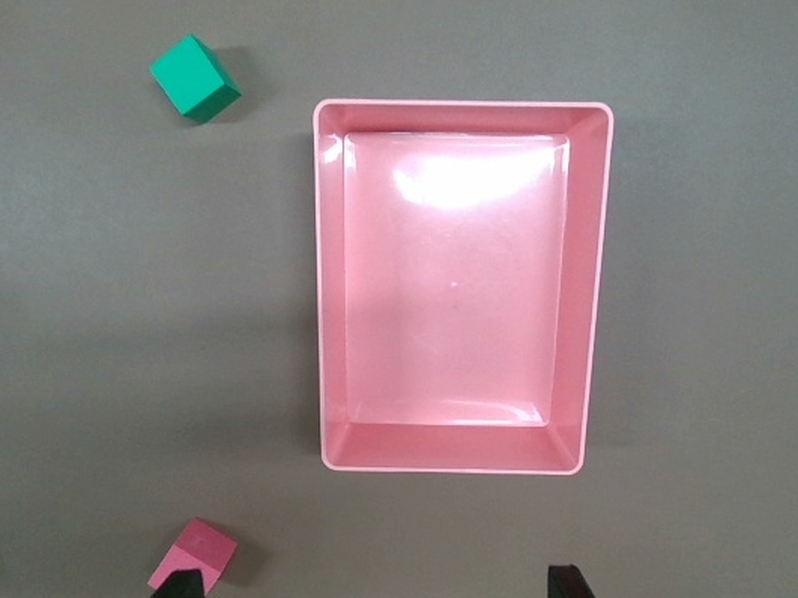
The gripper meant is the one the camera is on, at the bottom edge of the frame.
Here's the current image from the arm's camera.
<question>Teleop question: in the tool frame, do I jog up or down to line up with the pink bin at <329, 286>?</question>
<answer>up</answer>
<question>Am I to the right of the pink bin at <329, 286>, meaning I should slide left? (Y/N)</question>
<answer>Y</answer>
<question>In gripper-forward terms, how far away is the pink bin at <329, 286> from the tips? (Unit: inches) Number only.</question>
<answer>14.9</answer>
